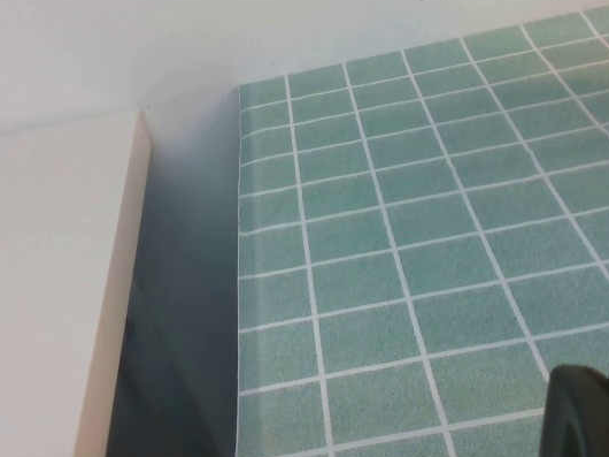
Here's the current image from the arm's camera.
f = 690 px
estimated depth of the surface at (248,450): 29.9 cm
range to the white ledge near (41,301): 41.3 cm
lens-to-surface at (453,261) distance: 36.6 cm
the surface at (538,17) range from camera: 55.9 cm
the surface at (330,92) z-depth: 53.7 cm
